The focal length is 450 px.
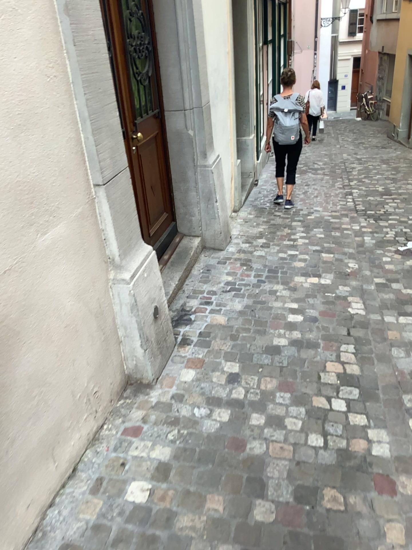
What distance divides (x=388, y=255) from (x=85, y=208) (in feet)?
9.99

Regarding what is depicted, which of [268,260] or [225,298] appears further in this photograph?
[268,260]

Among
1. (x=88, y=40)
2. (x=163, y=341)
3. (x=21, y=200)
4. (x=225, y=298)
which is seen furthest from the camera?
(x=225, y=298)

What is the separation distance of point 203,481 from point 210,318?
136 centimetres

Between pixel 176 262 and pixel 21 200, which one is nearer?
pixel 21 200

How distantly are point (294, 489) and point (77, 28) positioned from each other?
2003 millimetres

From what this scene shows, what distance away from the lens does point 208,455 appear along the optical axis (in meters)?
1.96

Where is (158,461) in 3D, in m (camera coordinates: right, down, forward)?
(-0.20, 0.82, 1.93)

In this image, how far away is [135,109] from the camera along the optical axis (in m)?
3.36

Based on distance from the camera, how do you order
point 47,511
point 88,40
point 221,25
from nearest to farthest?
point 47,511, point 88,40, point 221,25

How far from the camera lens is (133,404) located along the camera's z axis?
2297 millimetres

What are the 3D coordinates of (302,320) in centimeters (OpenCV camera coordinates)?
(65, 34, 303)

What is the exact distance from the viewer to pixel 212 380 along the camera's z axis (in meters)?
2.46

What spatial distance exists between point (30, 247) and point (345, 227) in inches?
154

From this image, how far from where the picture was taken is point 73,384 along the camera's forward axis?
1.89 m

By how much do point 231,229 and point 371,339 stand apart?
7.39ft

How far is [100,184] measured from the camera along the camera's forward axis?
2.03 m

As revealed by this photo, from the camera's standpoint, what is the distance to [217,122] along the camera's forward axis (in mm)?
4430

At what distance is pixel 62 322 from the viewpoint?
5.85 ft

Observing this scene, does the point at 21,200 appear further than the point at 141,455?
No

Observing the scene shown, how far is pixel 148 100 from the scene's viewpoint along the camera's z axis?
3.49 meters

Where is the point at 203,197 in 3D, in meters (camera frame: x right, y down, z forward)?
(-0.01, -0.63, 4.05)

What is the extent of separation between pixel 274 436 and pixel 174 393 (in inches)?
22.8
